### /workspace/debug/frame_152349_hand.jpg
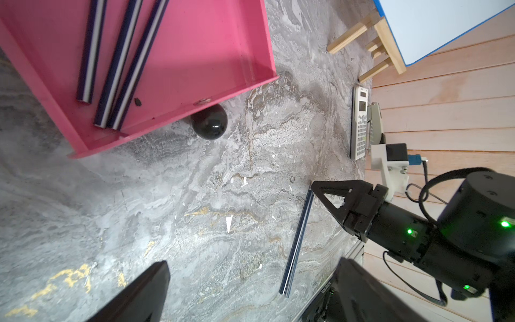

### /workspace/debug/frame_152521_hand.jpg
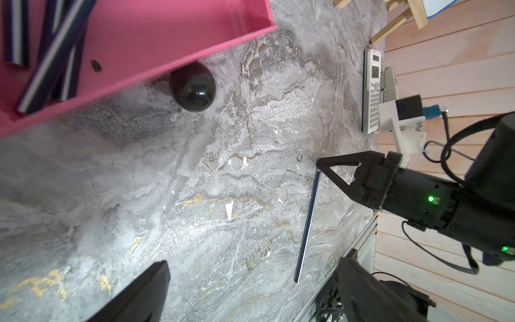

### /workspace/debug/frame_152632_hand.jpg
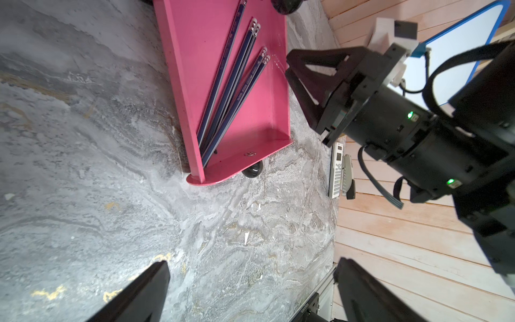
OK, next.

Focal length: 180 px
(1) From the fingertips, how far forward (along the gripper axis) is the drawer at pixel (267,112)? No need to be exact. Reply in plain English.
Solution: Along where the gripper points, the separation between its tips and the drawer at pixel (267,112) is 216 millimeters.
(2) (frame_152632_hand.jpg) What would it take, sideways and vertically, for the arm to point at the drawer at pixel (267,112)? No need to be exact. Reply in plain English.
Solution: You point straight at the drawer at pixel (267,112) after moving 23 millimeters to the right and 31 millimeters up.
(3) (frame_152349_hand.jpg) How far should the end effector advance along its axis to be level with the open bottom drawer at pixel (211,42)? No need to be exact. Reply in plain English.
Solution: Along the tool axis, the open bottom drawer at pixel (211,42) sits beyond the tool tip by 127 millimeters.
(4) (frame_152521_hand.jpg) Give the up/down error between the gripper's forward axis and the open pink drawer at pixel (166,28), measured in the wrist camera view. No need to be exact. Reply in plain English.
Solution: Measured in the wrist cam image, the open pink drawer at pixel (166,28)'s vertical distance from the end effector's aim line is 110 millimeters up.
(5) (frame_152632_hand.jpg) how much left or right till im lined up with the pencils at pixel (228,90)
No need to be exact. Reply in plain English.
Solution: The side offset from the fingertips to the pencils at pixel (228,90) works out to 28 millimeters to the left.
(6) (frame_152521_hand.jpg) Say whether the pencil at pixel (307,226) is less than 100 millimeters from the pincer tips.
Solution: no
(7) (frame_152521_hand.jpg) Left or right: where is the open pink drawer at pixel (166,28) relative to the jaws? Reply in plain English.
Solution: Aligning the TCP with the open pink drawer at pixel (166,28) requires a shift to the left.
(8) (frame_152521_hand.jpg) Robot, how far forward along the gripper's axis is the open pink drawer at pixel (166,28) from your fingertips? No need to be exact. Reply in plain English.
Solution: Along where the gripper points, the separation between its tips and the open pink drawer at pixel (166,28) is 83 millimeters.
